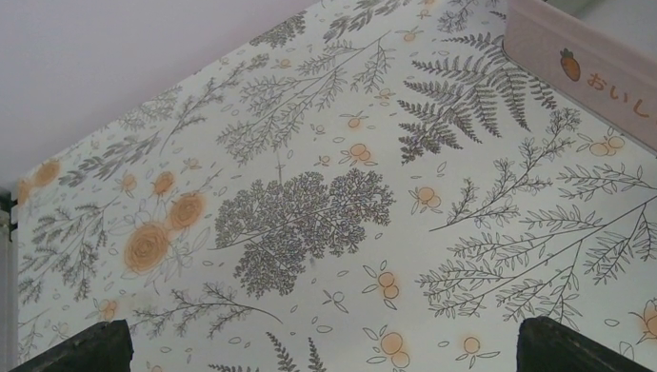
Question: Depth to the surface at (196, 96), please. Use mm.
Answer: approx. 372 millimeters

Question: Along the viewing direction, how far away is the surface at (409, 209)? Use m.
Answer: approx. 0.267 meters

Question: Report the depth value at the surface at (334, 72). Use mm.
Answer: approx. 338 millimeters

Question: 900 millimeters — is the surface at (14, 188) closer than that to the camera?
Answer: yes

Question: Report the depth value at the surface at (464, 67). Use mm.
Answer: approx. 306 millimeters

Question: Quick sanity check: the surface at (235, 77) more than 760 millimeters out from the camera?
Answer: no

